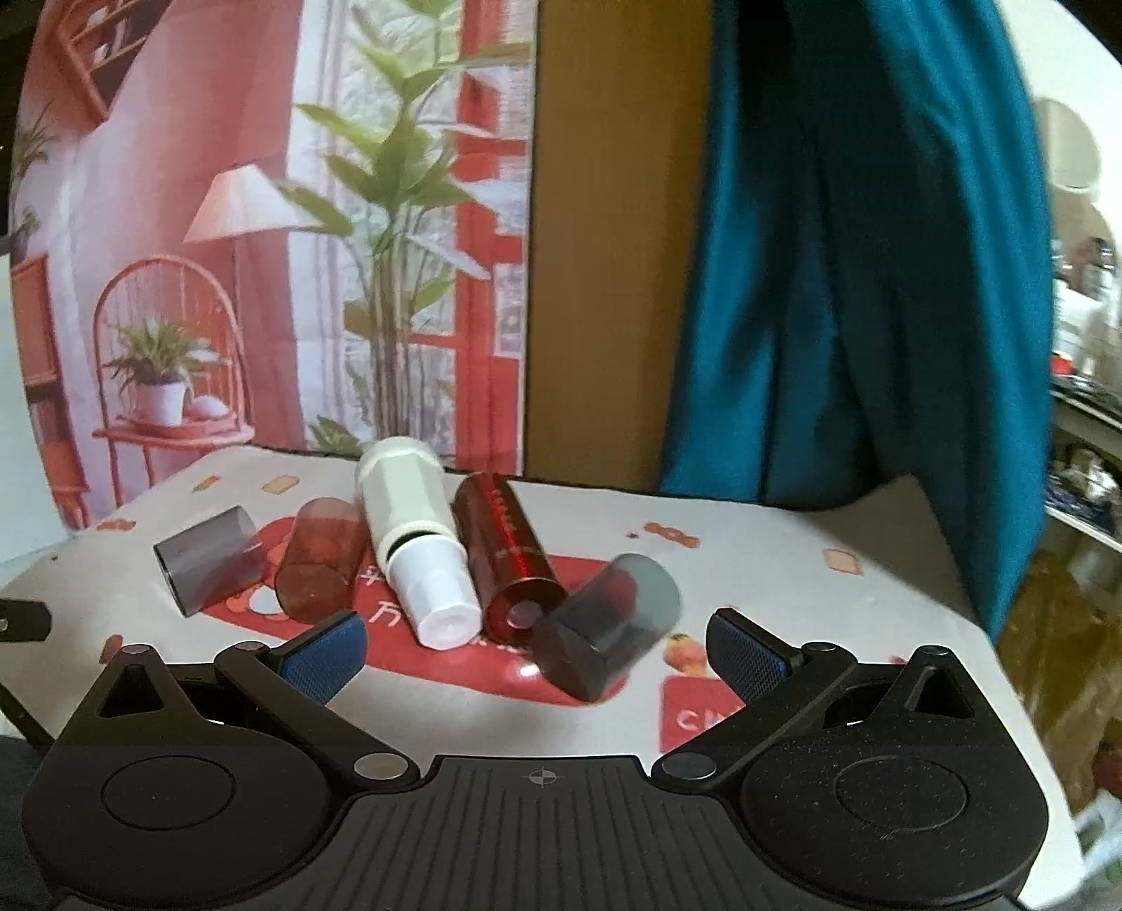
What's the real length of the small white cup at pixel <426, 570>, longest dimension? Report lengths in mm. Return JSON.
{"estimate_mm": 88}

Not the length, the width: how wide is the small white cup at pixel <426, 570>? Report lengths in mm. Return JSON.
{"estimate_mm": 54}

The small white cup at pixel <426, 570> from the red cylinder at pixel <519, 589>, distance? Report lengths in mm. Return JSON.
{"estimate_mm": 69}

